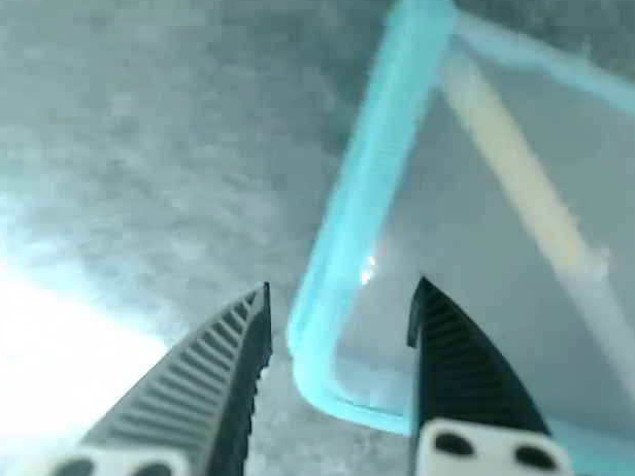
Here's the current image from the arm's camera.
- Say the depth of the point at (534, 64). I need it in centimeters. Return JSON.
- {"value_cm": 12.8}
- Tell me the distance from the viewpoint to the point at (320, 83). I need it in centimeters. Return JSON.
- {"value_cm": 12.9}
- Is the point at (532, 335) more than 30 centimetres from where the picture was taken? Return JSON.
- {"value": false}
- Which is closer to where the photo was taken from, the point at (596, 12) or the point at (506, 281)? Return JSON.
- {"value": "point at (596, 12)"}
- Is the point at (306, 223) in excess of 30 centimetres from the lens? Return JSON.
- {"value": false}
